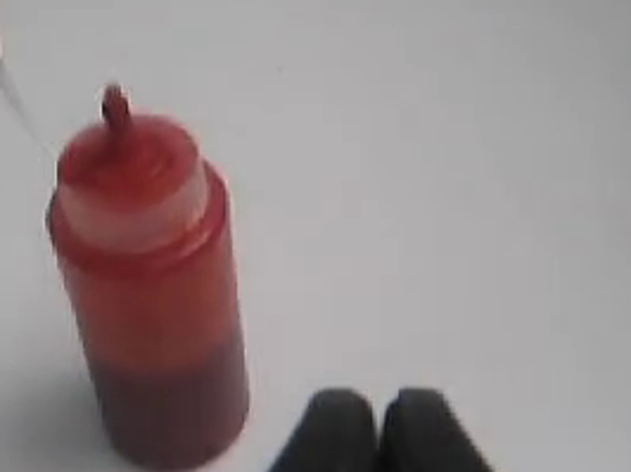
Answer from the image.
farther from lens, the spot at pixel <51, 24> or the spot at pixel <126, 190> - the spot at pixel <51, 24>
lens-to-spot at pixel <190, 359> distance - 19.3 inches
relative depth the spot at pixel <383, 288> wrt the spot at pixel <134, 119> - 6.9 inches
estimated depth of the spot at pixel <283, 74> - 28.6 inches
the spot at pixel <190, 359> distance from the spot at pixel <283, 74> - 11.1 inches
the spot at pixel <480, 394> camera range - 22.7 inches
